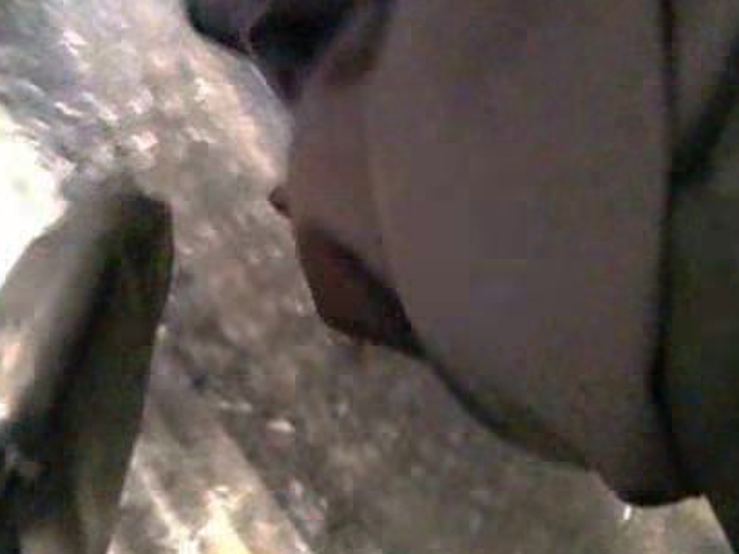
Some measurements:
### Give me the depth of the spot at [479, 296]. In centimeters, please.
The camera is 10.1 cm from the spot at [479, 296].

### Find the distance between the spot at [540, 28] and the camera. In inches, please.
Somewhere near 4.0 in.

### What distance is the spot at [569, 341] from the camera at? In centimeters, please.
It's roughly 10.0 cm from the lens.

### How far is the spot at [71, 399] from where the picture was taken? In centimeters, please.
It's 6.1 cm away.

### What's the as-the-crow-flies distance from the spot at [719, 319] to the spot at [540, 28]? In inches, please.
About 1.8 in apart.

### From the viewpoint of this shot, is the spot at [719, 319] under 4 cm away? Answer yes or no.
No

